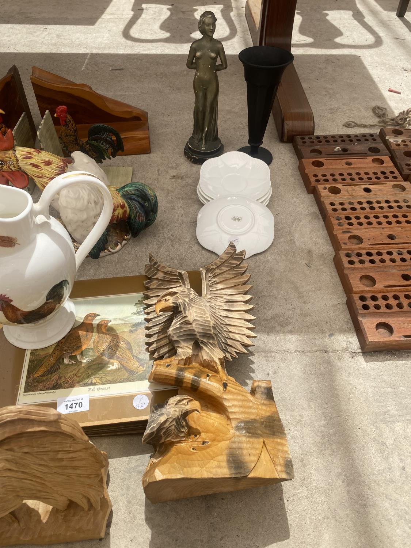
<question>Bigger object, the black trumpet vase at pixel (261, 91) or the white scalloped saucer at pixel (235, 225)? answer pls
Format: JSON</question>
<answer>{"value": "black trumpet vase"}</answer>
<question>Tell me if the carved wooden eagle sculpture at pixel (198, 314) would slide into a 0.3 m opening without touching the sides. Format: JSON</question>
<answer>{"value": true}</answer>
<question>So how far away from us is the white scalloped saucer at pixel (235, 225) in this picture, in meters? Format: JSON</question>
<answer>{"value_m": 1.29}</answer>
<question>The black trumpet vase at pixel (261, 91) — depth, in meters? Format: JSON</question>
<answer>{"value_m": 1.34}</answer>
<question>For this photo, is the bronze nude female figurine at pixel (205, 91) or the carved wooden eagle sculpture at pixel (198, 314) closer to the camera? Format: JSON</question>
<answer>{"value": "carved wooden eagle sculpture"}</answer>
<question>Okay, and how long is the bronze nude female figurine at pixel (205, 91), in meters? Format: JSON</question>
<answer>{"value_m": 0.33}</answer>
